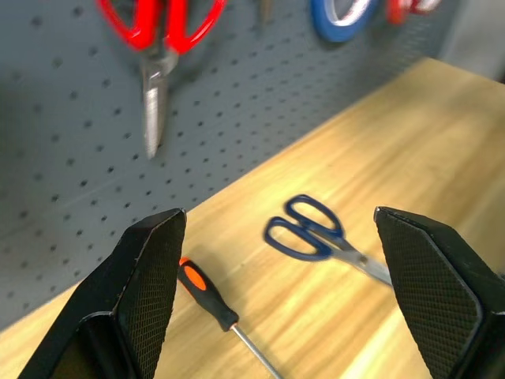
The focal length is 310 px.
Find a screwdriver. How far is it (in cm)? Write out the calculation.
Pixel: (207, 293)
Endpoints: (221, 327), (236, 314)
Apparent size = √((236 - 221)² + (327 - 314)²) = 20 px
True size ≈ 1.9 cm
Depth = focal length · true size / apparent size = 310 · 1.9 / 20 = 29.4 cm
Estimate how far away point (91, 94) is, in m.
0.23
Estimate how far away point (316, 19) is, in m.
0.34
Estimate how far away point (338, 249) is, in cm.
33.8
